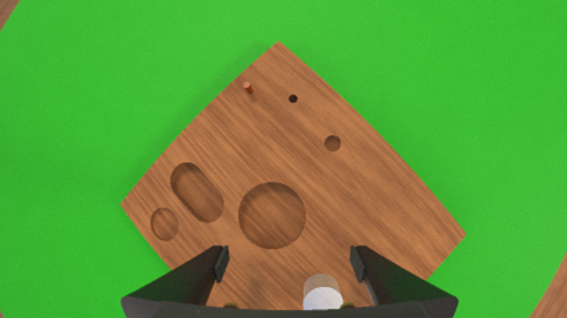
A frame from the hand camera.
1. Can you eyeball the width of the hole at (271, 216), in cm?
4.6 cm
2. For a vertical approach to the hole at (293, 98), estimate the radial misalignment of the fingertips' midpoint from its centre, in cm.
9.4 cm
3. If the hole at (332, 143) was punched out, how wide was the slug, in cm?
1.1 cm
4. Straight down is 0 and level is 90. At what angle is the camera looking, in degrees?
7 deg
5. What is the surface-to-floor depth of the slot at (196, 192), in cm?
0.9 cm
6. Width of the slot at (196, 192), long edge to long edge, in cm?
2.7 cm
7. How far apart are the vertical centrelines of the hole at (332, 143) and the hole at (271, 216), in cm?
6.4 cm
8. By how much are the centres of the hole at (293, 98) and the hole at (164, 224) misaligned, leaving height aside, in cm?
13.1 cm
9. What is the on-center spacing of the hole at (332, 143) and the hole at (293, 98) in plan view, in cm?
4.1 cm
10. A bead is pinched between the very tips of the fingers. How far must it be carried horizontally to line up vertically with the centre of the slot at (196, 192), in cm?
7.5 cm
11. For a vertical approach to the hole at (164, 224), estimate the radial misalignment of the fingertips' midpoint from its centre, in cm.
9.6 cm
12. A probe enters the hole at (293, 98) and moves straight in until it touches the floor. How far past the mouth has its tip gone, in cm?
0.7 cm
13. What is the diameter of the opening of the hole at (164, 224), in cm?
2.5 cm
